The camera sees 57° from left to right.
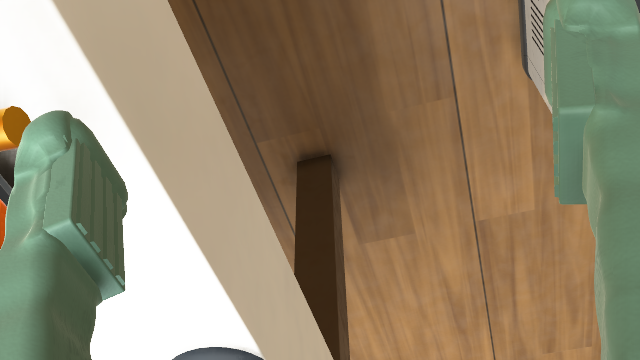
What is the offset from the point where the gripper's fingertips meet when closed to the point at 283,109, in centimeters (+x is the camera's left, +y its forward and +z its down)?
(6.6, 95.3, -11.3)

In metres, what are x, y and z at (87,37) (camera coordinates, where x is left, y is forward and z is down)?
(0.080, 0.202, -0.049)

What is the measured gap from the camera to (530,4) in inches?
32.97

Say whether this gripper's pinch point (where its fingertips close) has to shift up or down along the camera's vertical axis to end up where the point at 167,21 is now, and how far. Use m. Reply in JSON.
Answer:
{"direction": "up", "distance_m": 0.058}

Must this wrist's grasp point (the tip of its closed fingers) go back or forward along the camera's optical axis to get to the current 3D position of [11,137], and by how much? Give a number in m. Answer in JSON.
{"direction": "forward", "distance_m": 0.030}

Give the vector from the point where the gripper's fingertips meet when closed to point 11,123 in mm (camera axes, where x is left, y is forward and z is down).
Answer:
(86, 31, 2)

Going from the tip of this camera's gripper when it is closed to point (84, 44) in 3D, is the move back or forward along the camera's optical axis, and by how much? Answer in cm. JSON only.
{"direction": "forward", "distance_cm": 6.4}

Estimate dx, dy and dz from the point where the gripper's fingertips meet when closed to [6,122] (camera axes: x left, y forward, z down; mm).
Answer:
(86, 29, 2)

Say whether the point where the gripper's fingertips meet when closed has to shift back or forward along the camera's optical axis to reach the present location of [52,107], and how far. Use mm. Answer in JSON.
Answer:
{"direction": "forward", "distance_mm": 75}

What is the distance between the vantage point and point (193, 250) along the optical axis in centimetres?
25.8

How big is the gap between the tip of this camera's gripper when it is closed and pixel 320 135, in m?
0.99

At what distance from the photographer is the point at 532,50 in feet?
2.90

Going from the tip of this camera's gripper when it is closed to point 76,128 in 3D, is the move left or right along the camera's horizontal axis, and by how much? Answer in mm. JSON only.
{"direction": "left", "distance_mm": 53}

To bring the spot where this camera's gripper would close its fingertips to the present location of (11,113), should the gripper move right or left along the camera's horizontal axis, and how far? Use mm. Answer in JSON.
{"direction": "left", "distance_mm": 86}

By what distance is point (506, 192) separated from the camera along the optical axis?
1227mm

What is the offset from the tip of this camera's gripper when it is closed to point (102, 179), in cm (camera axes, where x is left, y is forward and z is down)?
(4.9, 0.0, 1.8)

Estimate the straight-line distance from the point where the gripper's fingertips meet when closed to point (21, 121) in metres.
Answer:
0.09
